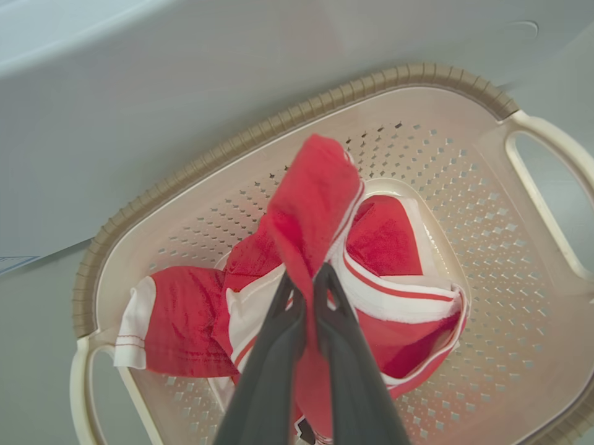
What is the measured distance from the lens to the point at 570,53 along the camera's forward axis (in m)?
0.28

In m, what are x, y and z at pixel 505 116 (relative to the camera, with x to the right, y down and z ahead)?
(0.109, -0.056, 0.153)

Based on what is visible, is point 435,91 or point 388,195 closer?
point 435,91

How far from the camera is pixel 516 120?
0.15 m

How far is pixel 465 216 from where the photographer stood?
22.6 centimetres

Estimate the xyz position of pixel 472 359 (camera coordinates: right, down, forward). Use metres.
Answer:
(0.132, 0.103, 0.214)

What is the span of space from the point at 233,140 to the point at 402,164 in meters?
0.14

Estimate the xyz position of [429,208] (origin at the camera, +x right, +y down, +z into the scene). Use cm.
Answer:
(11.2, -1.2, 25.2)

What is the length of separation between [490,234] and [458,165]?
55mm

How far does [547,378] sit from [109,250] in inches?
10.26

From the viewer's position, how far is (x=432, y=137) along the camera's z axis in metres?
0.20

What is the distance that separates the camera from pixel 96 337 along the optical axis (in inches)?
6.46

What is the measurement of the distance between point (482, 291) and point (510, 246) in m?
0.06

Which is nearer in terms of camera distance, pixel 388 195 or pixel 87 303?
pixel 87 303

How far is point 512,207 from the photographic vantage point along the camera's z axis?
0.18 m

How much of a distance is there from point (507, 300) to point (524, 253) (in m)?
0.04

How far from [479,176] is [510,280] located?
0.08 m

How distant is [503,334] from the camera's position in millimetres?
204

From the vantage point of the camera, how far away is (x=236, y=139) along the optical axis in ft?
0.51

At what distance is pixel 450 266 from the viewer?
0.810ft

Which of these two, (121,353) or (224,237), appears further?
(224,237)
